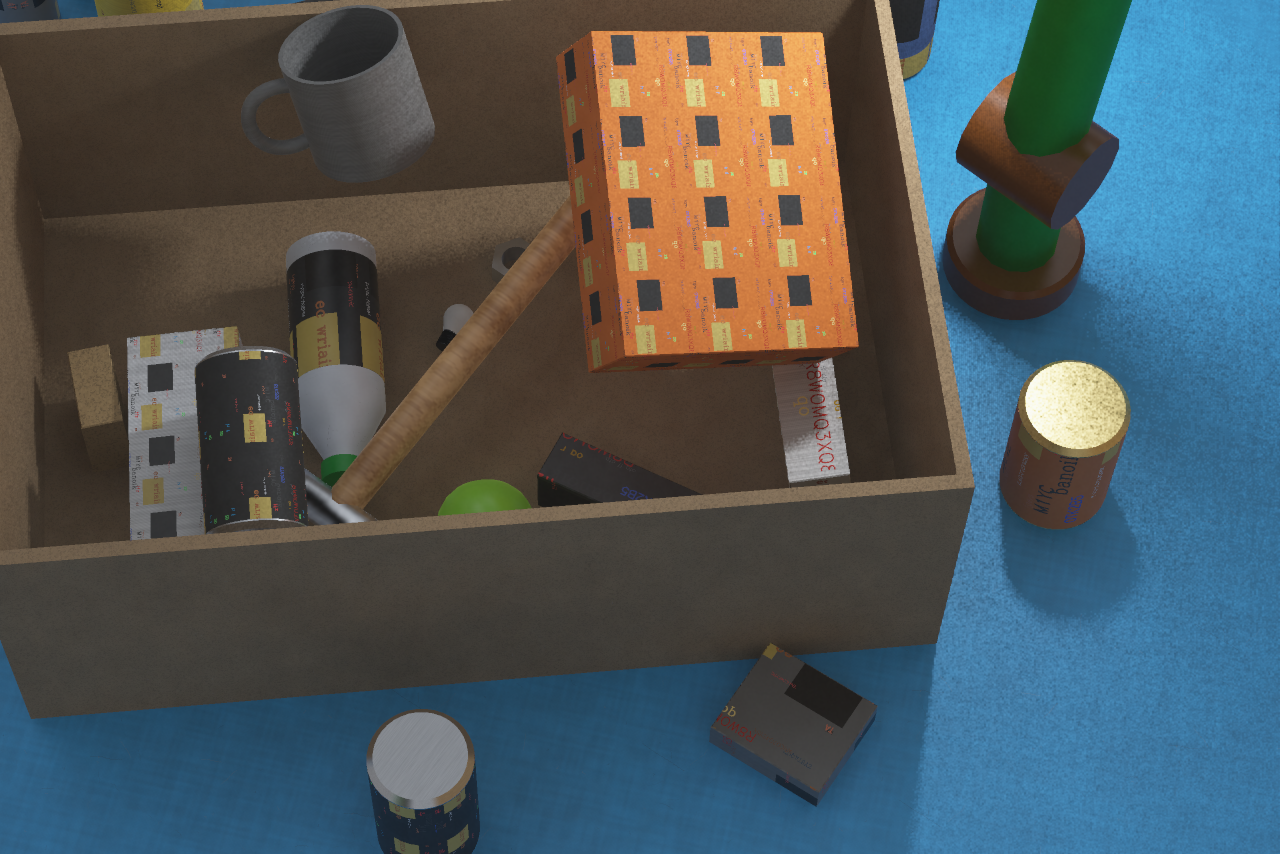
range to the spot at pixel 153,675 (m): 1.91
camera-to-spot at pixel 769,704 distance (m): 1.94
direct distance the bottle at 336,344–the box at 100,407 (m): 0.16
